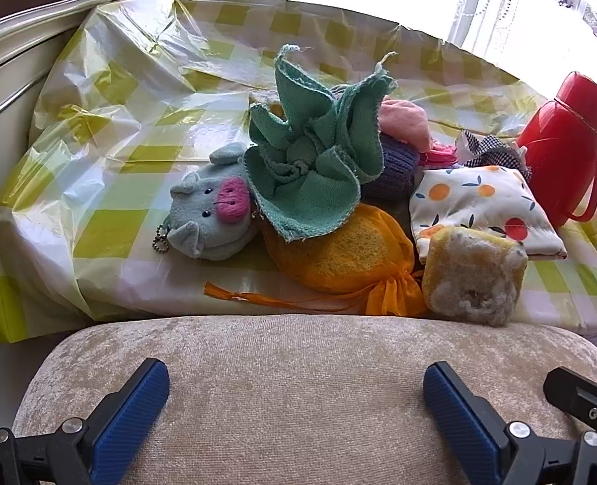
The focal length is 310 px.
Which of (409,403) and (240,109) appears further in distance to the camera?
(240,109)

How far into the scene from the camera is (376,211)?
0.210 meters

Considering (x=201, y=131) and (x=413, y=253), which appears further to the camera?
(x=201, y=131)

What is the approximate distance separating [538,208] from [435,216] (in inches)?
3.42

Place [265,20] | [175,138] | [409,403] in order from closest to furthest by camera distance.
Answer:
[409,403] → [175,138] → [265,20]

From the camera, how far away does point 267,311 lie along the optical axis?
0.187m

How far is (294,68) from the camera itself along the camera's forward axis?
7.79 inches

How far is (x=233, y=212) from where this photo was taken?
0.189 metres

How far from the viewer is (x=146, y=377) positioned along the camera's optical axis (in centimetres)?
9.0

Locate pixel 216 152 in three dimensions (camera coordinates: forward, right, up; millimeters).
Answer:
(244, -68, 77)

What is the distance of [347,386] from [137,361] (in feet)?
0.310

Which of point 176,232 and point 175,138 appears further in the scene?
point 175,138

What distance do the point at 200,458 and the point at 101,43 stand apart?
44.5 centimetres

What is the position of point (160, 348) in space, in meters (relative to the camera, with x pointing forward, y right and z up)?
(0.129, -0.066, -0.049)

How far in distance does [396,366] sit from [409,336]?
0.024 metres

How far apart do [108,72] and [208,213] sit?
28.7 cm

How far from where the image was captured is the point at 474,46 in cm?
60.3

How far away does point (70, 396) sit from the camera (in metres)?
0.095

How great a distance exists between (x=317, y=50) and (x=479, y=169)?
1.517 ft

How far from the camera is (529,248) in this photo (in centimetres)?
17.0

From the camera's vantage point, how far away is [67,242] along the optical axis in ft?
0.622

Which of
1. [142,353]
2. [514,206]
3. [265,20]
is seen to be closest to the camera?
[142,353]

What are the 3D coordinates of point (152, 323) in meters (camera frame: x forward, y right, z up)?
(0.152, -0.081, -0.044)
